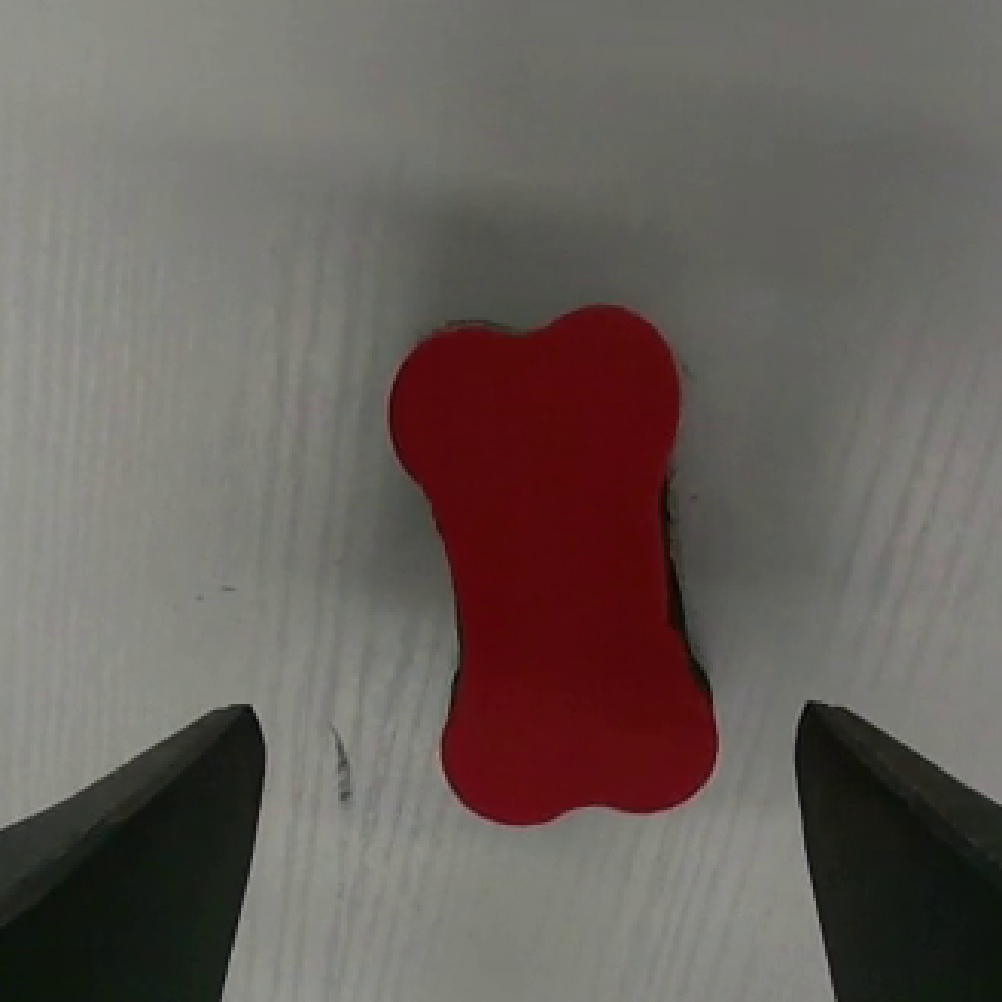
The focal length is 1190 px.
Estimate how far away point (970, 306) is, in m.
0.171
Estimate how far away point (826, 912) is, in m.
0.133
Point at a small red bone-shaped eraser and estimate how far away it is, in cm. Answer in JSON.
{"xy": [558, 561], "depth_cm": 16.3}
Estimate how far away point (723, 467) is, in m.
0.180
